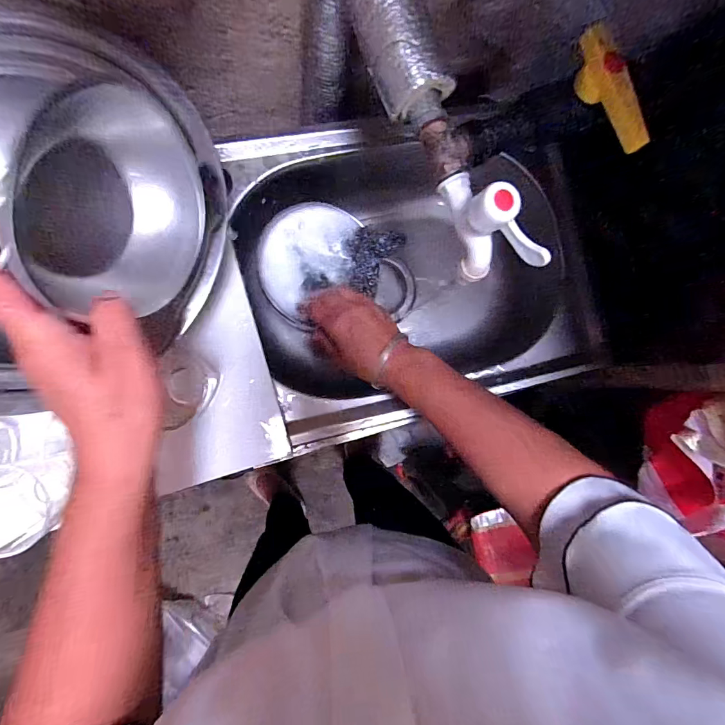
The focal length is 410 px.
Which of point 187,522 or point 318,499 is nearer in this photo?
point 187,522

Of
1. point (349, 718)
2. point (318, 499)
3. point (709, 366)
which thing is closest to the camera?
point (349, 718)

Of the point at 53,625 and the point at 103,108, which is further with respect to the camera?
the point at 103,108

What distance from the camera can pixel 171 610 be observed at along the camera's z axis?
1.027m

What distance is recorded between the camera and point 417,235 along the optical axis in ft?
1.977

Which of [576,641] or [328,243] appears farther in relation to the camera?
[328,243]

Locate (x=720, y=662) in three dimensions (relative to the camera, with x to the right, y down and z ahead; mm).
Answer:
(159, 133, 181)

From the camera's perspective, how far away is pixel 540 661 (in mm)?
205

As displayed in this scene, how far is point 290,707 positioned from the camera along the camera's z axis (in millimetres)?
193

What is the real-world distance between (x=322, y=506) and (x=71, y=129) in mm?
1099

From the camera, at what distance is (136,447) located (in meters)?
0.226

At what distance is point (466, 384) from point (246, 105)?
18.58 inches

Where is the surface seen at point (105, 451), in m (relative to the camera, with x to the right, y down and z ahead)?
(-0.138, 0.048, 0.220)

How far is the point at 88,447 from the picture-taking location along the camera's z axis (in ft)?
0.727

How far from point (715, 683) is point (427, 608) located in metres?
0.132

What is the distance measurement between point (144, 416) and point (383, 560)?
0.810 feet

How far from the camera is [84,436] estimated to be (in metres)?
0.220

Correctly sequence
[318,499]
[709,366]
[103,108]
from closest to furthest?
[103,108]
[709,366]
[318,499]

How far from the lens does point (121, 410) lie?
216 mm

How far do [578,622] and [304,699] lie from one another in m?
0.150

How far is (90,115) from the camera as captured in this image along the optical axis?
247mm

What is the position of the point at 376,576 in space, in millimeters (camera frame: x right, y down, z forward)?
(11, 176, 337)

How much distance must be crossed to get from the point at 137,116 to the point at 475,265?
25.6 cm
